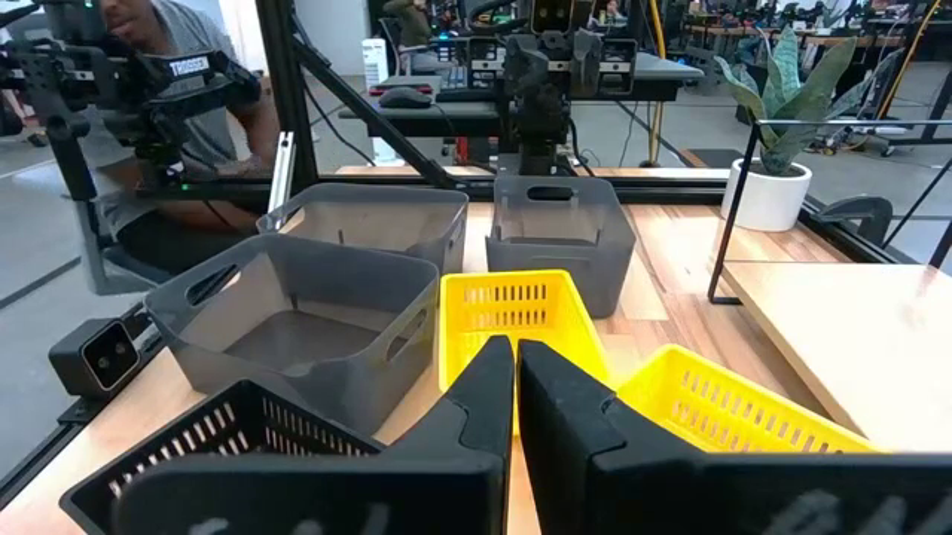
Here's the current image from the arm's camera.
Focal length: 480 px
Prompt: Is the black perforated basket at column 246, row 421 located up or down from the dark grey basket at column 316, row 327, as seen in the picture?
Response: down

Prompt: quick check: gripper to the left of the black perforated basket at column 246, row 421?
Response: no

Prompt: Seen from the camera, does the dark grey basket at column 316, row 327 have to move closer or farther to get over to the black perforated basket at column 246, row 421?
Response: closer

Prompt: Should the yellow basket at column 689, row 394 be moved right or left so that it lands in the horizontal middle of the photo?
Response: left

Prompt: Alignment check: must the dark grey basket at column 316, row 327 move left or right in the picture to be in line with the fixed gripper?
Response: right

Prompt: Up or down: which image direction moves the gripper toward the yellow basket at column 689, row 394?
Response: down

